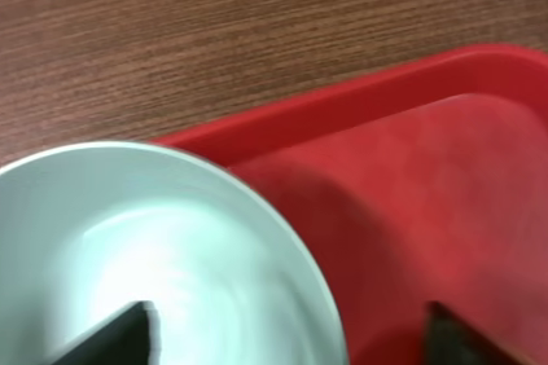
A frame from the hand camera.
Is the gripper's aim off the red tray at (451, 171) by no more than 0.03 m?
no
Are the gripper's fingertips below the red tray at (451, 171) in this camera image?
Yes.
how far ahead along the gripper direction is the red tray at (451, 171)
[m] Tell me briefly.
Around 0.076 m to go.
